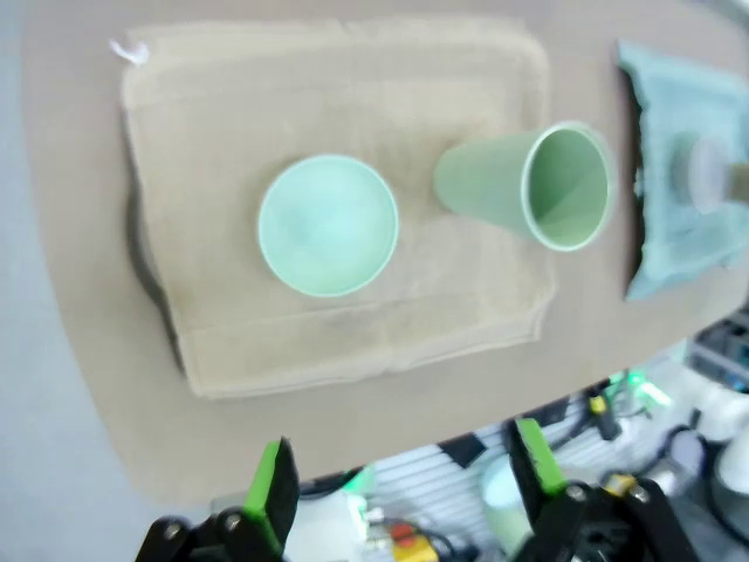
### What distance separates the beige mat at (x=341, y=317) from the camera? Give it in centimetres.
42.6cm

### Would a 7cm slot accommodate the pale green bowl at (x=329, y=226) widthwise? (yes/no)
no

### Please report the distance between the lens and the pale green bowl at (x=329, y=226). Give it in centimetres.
37.1cm

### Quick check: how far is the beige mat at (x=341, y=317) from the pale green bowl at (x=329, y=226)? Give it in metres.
0.101m

